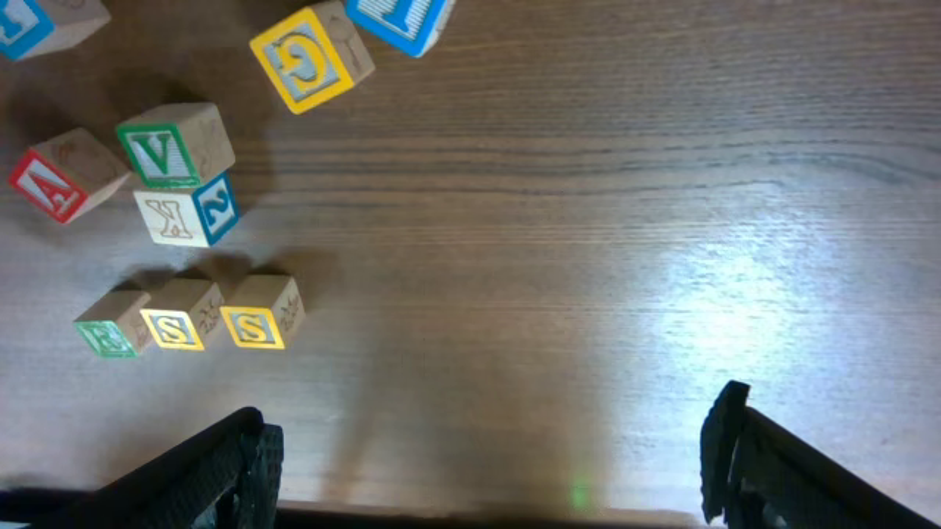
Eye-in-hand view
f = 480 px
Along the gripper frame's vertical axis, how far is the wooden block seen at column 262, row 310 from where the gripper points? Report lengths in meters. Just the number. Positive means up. -0.060
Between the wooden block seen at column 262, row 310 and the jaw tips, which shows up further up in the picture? the wooden block seen at column 262, row 310
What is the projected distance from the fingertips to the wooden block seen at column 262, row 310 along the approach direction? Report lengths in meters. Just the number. 0.153
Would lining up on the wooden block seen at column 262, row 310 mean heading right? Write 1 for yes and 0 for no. 0
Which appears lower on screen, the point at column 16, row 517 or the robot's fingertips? the point at column 16, row 517
